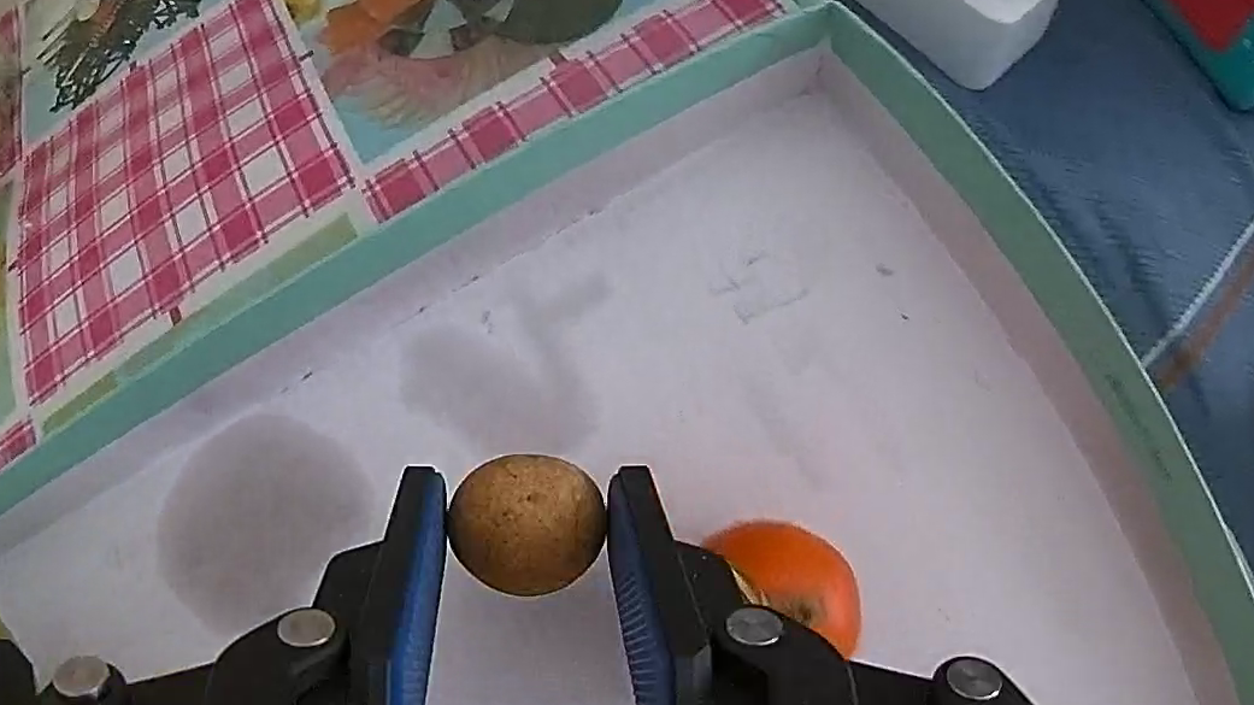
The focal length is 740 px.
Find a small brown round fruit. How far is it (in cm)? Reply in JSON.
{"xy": [524, 517], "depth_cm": 11.2}
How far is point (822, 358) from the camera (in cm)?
14.7
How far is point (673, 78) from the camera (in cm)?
14.6
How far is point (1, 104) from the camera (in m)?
0.244
